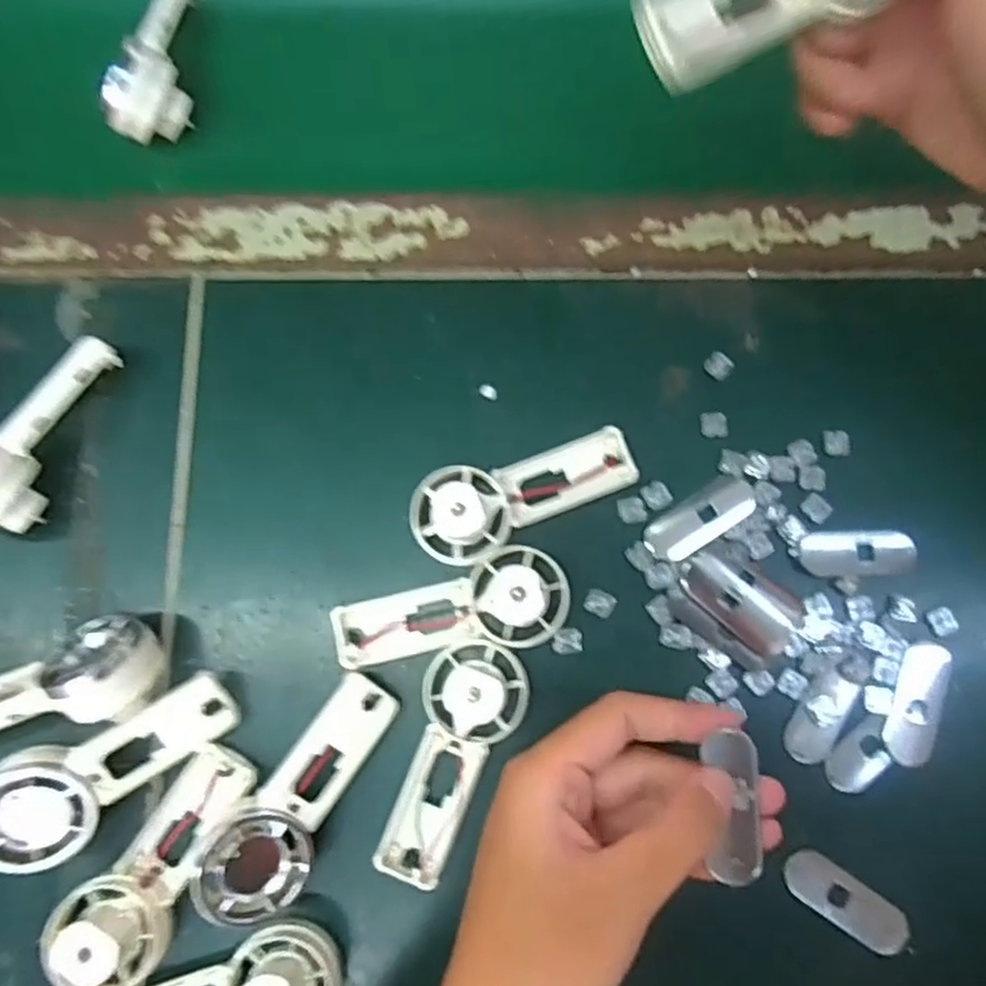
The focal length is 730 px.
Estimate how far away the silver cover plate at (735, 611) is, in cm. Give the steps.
Edges: (690, 557), (792, 642)
True span ≈ 5.5 cm
Span in pixels = sqrt((792 - 690)^2 + (642 - 557)^2) = 133 px
Depth = focal length * true span / span in pixels = 730 * 5.5 / 133 = 30.2 cm
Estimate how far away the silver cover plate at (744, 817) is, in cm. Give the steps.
Edges: (727, 730), (737, 888)
True span ≈ 5.4 cm
Span in pixels = sqrt((737 - 727)^2 + (888 - 730)^2) = 158 px
Depth = focal length * true span / span in pixels = 730 * 5.4 / 158 = 24.9 cm
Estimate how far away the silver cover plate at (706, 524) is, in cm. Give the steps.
Edges: (649, 553), (752, 486)
True span ≈ 5.2 cm
Span in pixels = sqrt((752 - 649)^2 + (553 - 486)^2) = 123 px
Depth = focal length * true span / span in pixels = 730 * 5.2 / 123 = 30.9 cm
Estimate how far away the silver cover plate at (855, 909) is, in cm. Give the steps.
Edges: (785, 861), (907, 945)
True span ≈ 5.8 cm
Span in pixels = sqrt((907 - 785)^2 + (945 - 861)^2) = 148 px
Depth = focal length * true span / span in pixels = 730 * 5.8 / 148 = 28.6 cm
